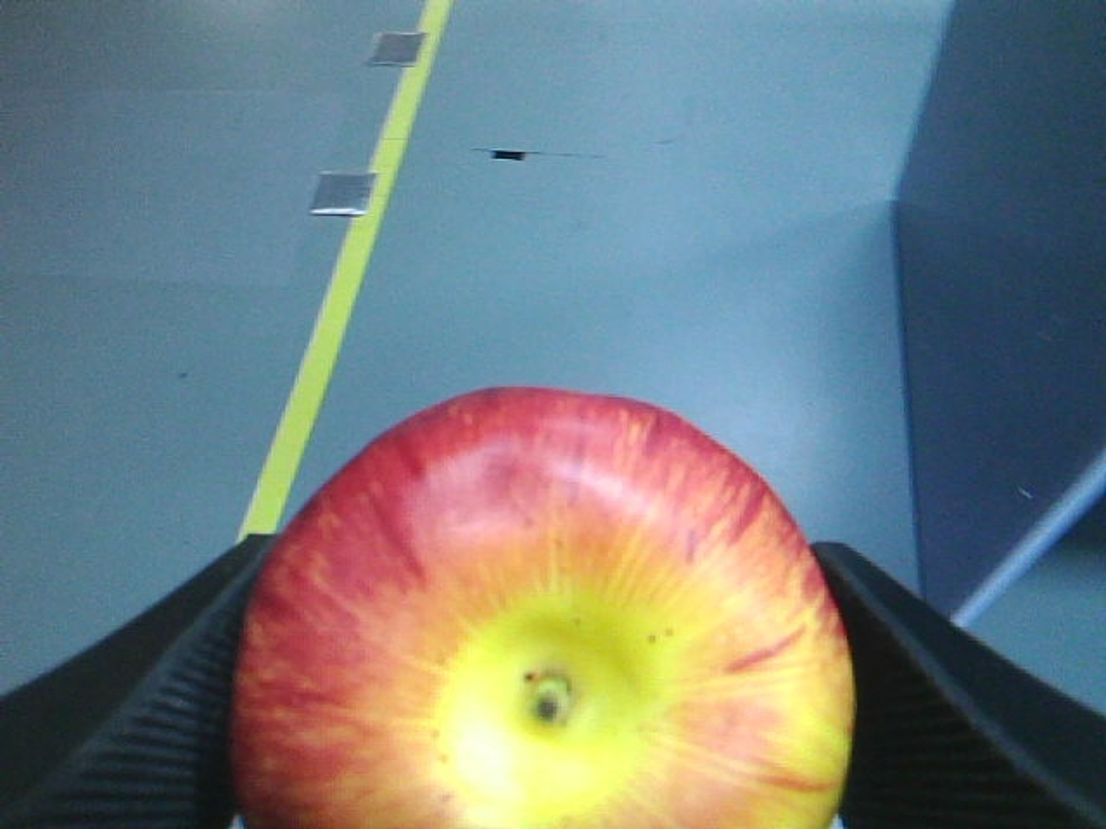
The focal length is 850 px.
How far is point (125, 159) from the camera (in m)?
1.820
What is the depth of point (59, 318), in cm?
160.6
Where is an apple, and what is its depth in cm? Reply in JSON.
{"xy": [546, 612], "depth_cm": 9.3}
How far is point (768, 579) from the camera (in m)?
0.098
